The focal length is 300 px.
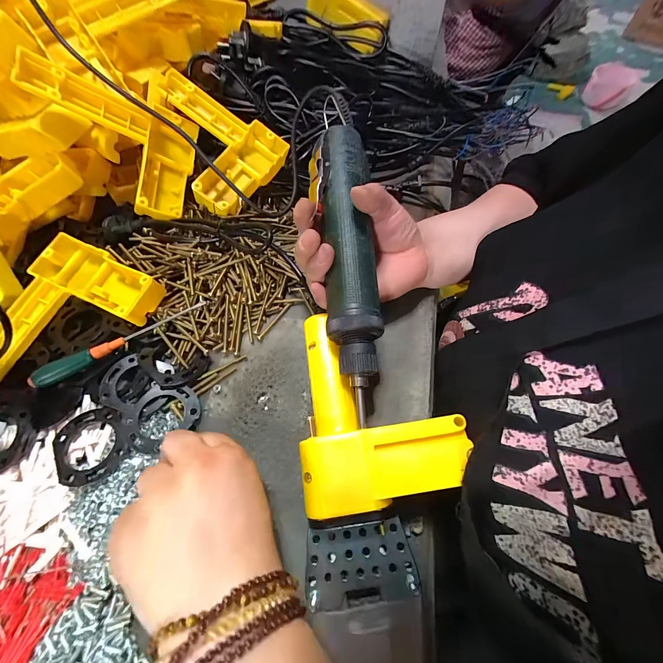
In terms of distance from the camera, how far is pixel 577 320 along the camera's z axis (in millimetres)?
176

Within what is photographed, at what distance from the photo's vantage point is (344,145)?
0.249 m

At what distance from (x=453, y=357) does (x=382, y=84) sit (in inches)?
16.97

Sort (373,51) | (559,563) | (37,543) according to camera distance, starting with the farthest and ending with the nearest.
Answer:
(373,51), (37,543), (559,563)

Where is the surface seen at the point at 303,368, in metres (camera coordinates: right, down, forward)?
(-0.025, 0.033, 0.272)

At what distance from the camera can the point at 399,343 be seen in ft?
0.938

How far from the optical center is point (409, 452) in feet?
0.641

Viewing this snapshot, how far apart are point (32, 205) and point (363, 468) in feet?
1.329

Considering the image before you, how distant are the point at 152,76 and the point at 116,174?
5.15 inches

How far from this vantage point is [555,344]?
7.23 inches

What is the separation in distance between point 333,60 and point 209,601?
584mm

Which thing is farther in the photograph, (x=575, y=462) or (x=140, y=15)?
(x=140, y=15)

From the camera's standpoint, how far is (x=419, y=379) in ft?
0.881

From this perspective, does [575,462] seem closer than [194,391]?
Yes

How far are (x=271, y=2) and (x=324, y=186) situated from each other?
1.393ft

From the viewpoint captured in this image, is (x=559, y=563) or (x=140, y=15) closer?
(x=559, y=563)

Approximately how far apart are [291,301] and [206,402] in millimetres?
122

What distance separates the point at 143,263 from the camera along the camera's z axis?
30.7cm

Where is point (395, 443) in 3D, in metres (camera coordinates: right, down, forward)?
(0.042, 0.074, 0.197)

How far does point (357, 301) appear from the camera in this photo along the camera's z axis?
0.691ft

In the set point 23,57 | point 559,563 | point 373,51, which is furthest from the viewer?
point 373,51

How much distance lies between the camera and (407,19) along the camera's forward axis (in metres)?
0.442

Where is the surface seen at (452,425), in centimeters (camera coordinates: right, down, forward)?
(8.0, 6.2, 19.9)
